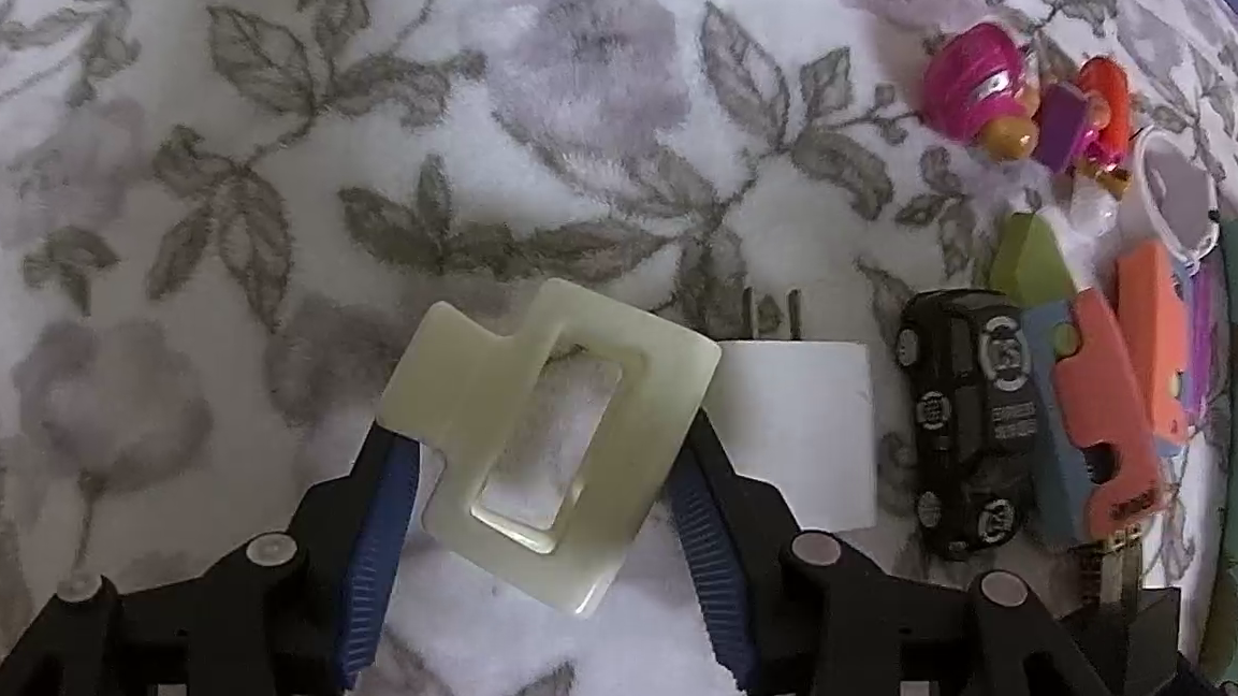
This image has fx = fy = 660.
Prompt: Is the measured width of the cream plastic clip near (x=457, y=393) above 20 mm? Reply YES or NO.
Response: YES

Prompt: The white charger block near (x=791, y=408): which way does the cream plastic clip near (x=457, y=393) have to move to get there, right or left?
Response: right

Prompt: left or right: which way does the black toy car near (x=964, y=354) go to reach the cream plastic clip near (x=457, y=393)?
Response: left

